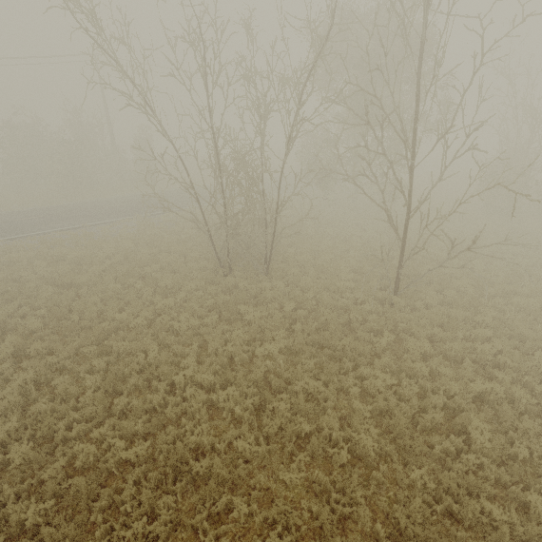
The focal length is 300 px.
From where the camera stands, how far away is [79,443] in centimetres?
732

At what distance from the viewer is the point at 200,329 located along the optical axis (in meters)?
11.3

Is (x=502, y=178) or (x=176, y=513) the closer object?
(x=176, y=513)

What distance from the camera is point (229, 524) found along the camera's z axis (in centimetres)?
591

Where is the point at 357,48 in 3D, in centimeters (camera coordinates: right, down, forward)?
(596, -1540, 2107)

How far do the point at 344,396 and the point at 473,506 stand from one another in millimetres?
3491

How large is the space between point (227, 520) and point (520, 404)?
8.11 m

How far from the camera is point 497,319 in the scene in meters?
11.1

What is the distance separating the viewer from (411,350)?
974cm

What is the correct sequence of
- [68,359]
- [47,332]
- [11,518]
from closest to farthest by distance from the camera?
[11,518] < [68,359] < [47,332]

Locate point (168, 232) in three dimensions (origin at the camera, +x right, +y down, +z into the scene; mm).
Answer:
(-6642, -2498, 19653)

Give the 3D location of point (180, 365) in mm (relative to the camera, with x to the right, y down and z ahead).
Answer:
(-2783, 2893, 9296)

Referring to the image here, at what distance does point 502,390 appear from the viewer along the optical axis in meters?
8.33

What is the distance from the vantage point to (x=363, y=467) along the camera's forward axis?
709 centimetres

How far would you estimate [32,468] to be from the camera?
23.1 feet

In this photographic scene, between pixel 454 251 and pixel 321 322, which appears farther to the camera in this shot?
pixel 454 251

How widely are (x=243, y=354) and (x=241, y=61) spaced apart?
10.9m

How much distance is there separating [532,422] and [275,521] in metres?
6.58

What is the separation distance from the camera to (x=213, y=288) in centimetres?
1294

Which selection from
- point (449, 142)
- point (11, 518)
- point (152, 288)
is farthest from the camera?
point (449, 142)

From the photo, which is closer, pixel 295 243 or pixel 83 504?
pixel 83 504

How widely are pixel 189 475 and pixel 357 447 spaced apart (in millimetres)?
3840

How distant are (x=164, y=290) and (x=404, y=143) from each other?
10911 millimetres
